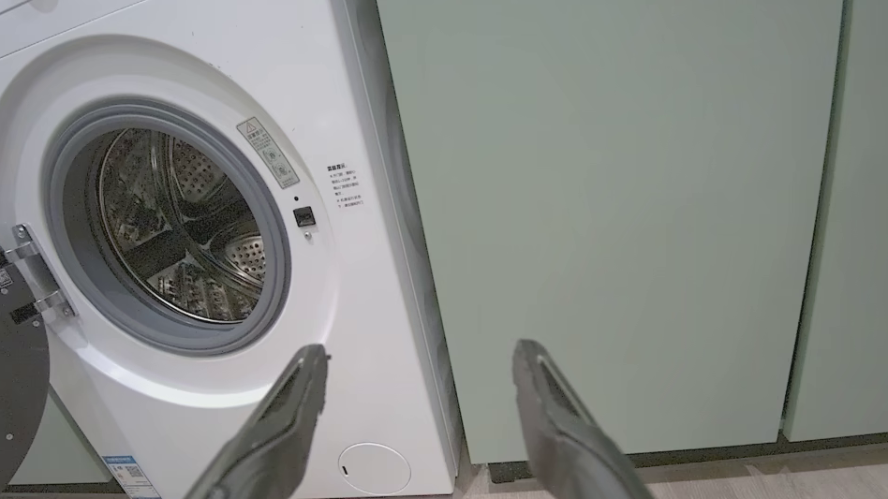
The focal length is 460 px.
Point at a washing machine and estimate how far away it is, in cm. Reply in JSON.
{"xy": [136, 88], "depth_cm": 49.9}
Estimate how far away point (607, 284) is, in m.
0.531
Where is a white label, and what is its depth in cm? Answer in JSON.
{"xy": [252, 128], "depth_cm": 50.4}
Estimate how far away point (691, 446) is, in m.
0.623
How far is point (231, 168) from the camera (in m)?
0.524
